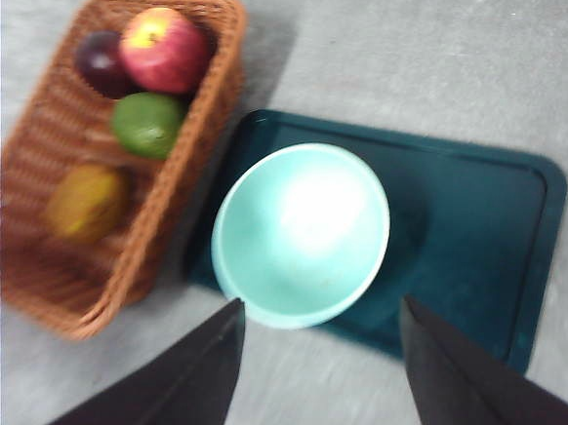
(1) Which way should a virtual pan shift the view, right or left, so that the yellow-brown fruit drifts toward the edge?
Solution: right
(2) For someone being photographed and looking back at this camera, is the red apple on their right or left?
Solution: right
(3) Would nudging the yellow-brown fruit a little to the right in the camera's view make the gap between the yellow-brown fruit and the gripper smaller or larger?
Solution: smaller
